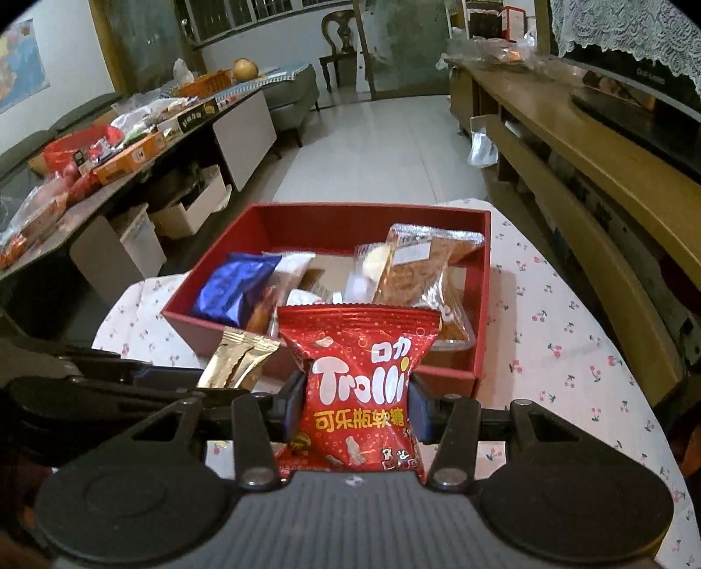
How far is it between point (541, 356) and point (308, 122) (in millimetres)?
2199

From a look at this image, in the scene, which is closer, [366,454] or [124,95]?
[366,454]

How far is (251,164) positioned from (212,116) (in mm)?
345

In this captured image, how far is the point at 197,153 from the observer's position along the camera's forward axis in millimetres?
916

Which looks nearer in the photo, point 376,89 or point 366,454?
point 366,454

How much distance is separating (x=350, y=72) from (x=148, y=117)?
256.8cm

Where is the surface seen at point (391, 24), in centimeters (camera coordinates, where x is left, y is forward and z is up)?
(-30.3, 183.9, 219.1)

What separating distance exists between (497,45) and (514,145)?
0.567 meters

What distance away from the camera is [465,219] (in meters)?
0.308

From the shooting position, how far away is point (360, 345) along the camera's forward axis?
0.141 m

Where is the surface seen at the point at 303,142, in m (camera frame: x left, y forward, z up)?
(0.279, 1.656, 0.905)

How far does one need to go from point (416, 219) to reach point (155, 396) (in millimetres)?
289

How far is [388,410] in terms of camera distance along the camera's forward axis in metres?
0.127

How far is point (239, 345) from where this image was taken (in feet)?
0.680

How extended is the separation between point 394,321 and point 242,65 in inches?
76.95

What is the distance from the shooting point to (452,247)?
0.816 feet

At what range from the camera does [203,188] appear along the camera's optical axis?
0.876 metres

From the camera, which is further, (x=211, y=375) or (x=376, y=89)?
(x=376, y=89)

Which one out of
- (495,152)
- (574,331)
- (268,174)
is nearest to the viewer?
(574,331)

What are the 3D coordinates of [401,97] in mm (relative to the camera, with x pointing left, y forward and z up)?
(-378, 2168, 1618)

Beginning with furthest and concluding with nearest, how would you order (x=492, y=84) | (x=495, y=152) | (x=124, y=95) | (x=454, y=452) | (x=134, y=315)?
1. (x=124, y=95)
2. (x=495, y=152)
3. (x=492, y=84)
4. (x=134, y=315)
5. (x=454, y=452)

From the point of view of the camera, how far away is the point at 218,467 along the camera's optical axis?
0.237 meters

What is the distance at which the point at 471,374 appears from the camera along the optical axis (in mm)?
188
